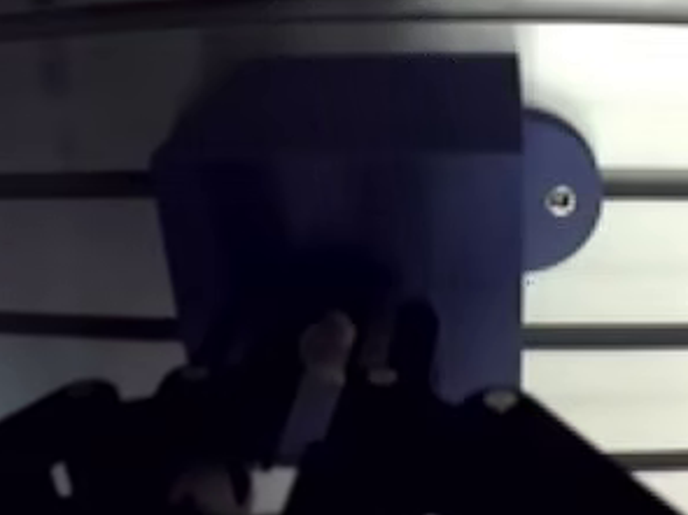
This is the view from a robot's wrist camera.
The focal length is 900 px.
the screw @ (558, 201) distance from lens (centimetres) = 22.5
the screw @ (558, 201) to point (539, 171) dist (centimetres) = 1.1
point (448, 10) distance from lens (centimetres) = 22.9
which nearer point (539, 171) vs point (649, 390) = point (539, 171)
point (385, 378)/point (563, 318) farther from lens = point (563, 318)
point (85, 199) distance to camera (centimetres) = 26.7
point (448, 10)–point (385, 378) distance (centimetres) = 12.8
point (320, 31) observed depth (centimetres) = 23.2
